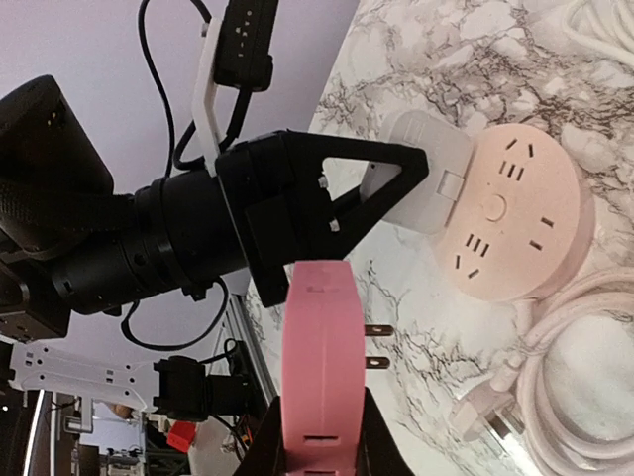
Let me know whether pixel [356, 326] is farther from the camera than 15 cm.

no

What's the depth to pixel [449, 343] (cm)? Round it.

about 21 cm

From pixel [515, 298], how far is pixel [356, 326] (cm)? Round it.

about 13 cm

Which is at less depth: pixel [437, 428] or pixel [573, 255]?

pixel [573, 255]

